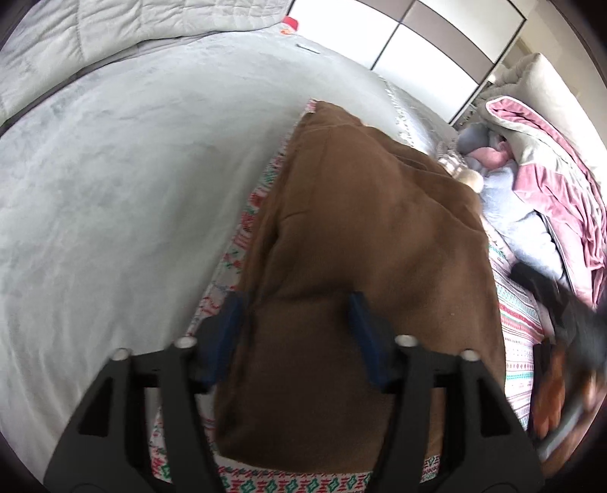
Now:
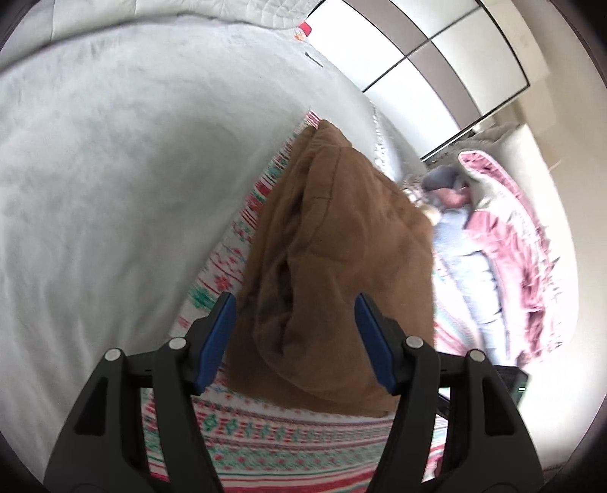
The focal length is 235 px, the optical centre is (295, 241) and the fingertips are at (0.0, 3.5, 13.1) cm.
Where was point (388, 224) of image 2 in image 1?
[416, 211]
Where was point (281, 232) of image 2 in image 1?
[262, 260]
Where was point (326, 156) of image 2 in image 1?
[308, 143]
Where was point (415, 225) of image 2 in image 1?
[453, 201]
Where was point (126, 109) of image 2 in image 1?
[94, 158]
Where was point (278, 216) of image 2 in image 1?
[260, 239]
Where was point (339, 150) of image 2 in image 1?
[328, 133]
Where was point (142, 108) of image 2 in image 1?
[110, 151]
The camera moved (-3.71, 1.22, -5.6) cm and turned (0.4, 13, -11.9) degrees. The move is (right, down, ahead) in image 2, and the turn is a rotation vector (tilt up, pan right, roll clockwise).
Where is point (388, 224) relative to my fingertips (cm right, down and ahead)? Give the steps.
In image 1: (416, 211)
Lens distortion: too large to triangulate
Estimated depth ≈ 23.9 cm
Right of the camera ≈ 10.0 cm
Down from the camera ≈ -1.9 cm
From the fingertips = (right, down, depth) - fingertips = (10.0, -1.9, 23.9) - (0.0, 3.5, 13.1) = (10.0, -5.4, 10.8) cm
Between the fingers? no
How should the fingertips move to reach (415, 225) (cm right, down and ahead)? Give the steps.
In image 1: (453, 201)
Lens distortion: too large to triangulate
Estimated depth ≈ 29.5 cm
Right of the camera ≈ 16.6 cm
Down from the camera ≈ -2.3 cm
From the fingertips = (right, down, depth) - fingertips = (16.6, -2.3, 29.5) - (0.0, 3.5, 13.1) = (16.6, -5.8, 16.4) cm
Between the fingers? no
